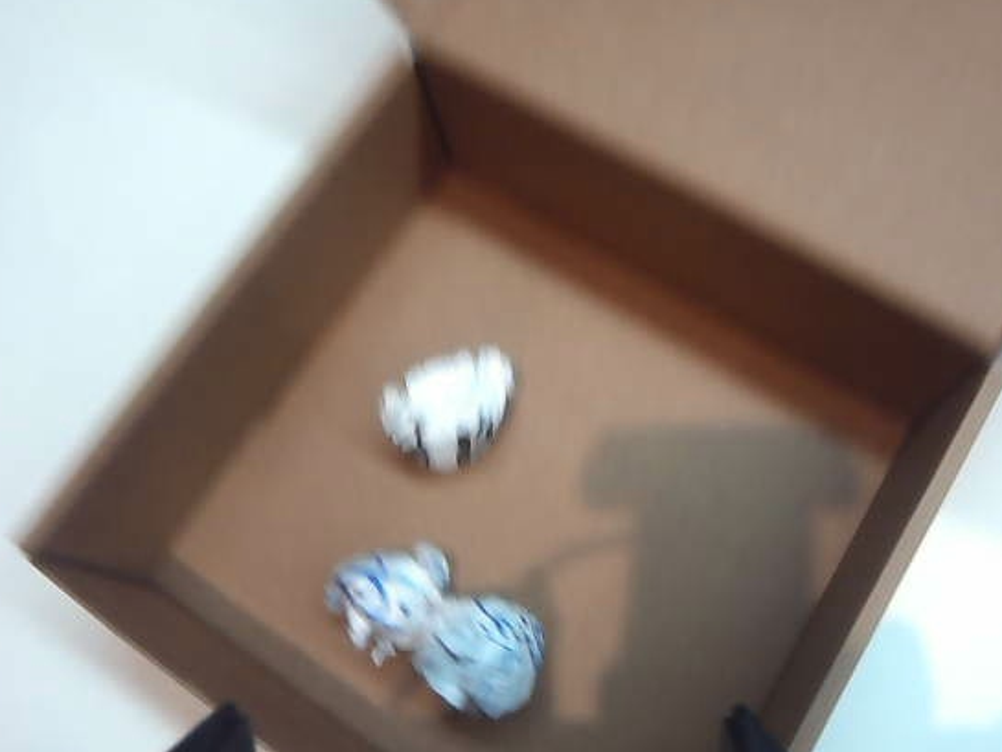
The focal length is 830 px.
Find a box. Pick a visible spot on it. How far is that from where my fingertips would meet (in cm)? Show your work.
Where the fingertips would meet: at (491, 738), depth ≈ 9.6 cm
Box: at (749, 214), depth ≈ 24.0 cm
Ahead = object depth − fingertip depth = 24.0 − 9.6 = 14.4 cm
Right of the fingertips ≈ 6.0 cm
Down from the fingertips ≈ -9.4 cm
Total distance = √(ahead² + right² + down²) = √(14.4² + 6.0² + (-9.4)²) = 18.2 cm
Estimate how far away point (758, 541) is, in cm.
27.4
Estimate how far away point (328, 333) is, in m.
0.302
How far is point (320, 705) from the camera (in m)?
0.268
